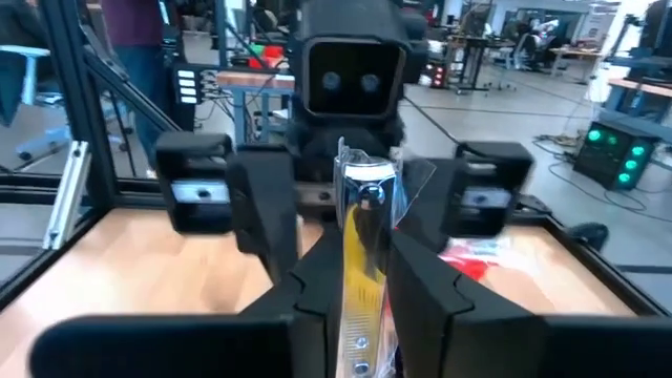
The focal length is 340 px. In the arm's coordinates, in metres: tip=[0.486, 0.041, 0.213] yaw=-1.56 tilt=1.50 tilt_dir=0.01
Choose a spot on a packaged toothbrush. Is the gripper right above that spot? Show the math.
Packaged toothbrush: at (361, 242)
Where the gripper would land: (367, 245)
Error right in the picture: about -0.003 m
Error up in the picture: about -0.008 m
Picture right, in the arm's axes = (cos(yaw), sin(yaw)) = (cos(-1.56), sin(-1.56)) = (0.011, -1.000)
Picture up, in the arm's axes = (-sin(yaw), cos(yaw)) = (1.000, 0.011)
Move = error right * picture right + error up * picture up = -0.003 * (0.011, -1.000) + (-0.008) * (1.000, 0.011) = (-0.008, 0.003) m
Goal = tip + move = (0.486, 0.041) + (-0.008, 0.003) = (0.478, 0.044) m
Distance to move = sqrt((-0.008)^2 + 0.003^2) = 0.009 m
Lined up (within 0.02 m)? 0.009 < 0.02, so yes
